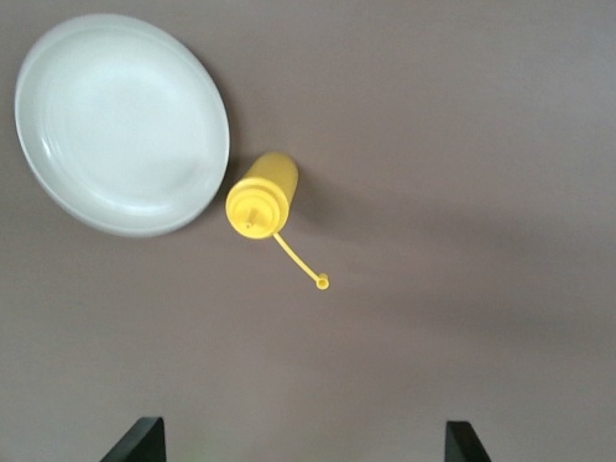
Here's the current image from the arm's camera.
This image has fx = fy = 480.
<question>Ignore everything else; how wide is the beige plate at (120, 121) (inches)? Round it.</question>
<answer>About 8 inches, judging by the image.</answer>
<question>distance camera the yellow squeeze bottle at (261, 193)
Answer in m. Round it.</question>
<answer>The yellow squeeze bottle at (261, 193) sits about 0.33 meters away.</answer>
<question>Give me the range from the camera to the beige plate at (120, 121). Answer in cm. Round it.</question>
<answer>About 45 centimeters from the camera.</answer>
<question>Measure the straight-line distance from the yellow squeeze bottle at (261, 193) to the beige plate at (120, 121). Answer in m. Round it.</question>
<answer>0.22 meters</answer>
